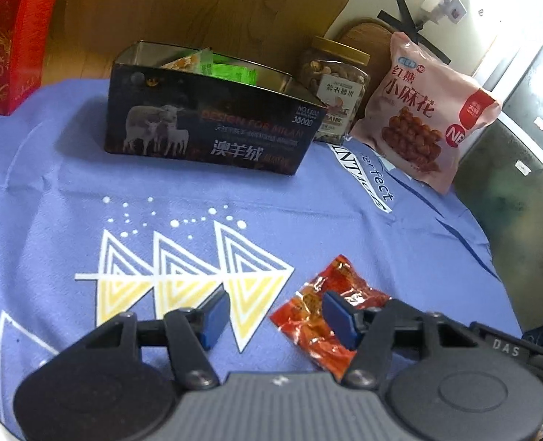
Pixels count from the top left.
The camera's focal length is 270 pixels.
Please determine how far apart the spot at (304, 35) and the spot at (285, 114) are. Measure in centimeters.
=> 23.4 cm
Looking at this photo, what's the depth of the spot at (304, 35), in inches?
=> 14.1 in
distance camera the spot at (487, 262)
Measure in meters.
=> 0.373 m
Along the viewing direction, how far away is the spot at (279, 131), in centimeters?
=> 25.1 cm
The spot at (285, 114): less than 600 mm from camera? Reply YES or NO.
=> YES
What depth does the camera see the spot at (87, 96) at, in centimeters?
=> 25.0 cm
